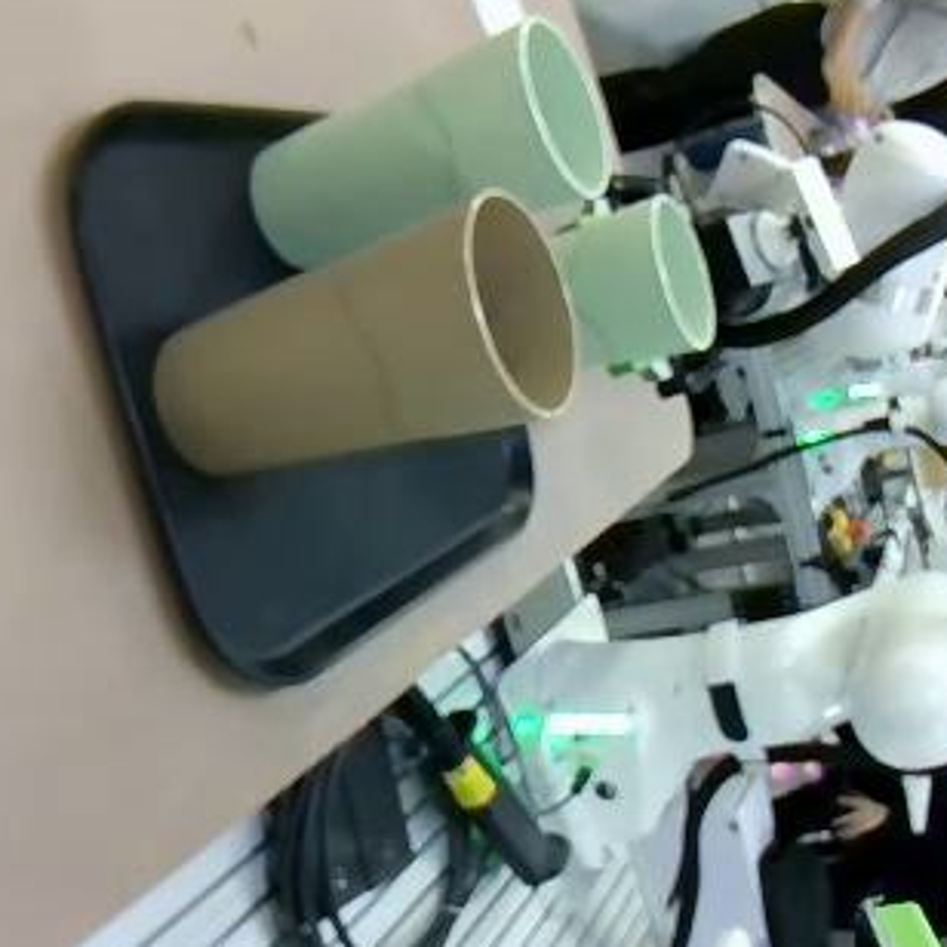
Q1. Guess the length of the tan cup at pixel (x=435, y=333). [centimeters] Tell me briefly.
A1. Around 17.0 centimeters long.

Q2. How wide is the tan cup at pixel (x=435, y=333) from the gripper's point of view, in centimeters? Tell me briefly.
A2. Close to 7.1 centimeters.

